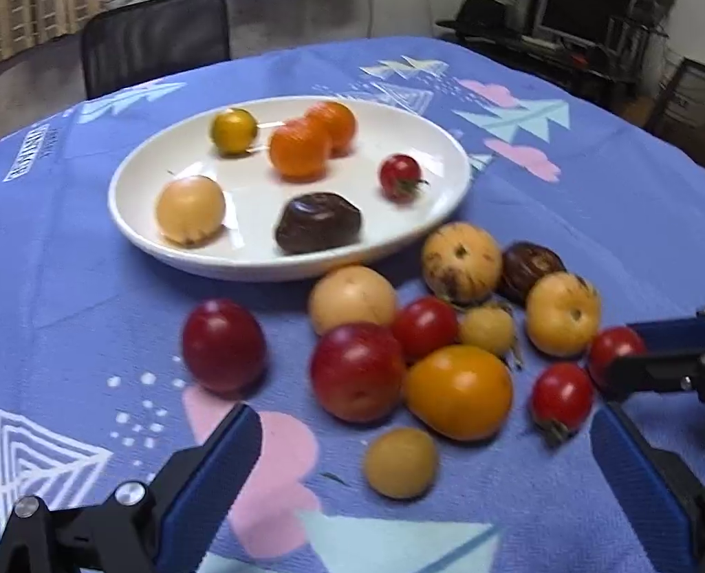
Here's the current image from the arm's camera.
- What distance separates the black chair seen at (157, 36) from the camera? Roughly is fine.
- 91 cm
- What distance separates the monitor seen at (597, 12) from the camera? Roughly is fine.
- 122 cm
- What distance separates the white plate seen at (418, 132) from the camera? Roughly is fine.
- 33 cm
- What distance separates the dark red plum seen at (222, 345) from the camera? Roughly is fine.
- 17 cm
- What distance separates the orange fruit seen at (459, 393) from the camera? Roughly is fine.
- 15 cm
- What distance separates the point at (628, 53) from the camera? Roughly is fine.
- 119 cm
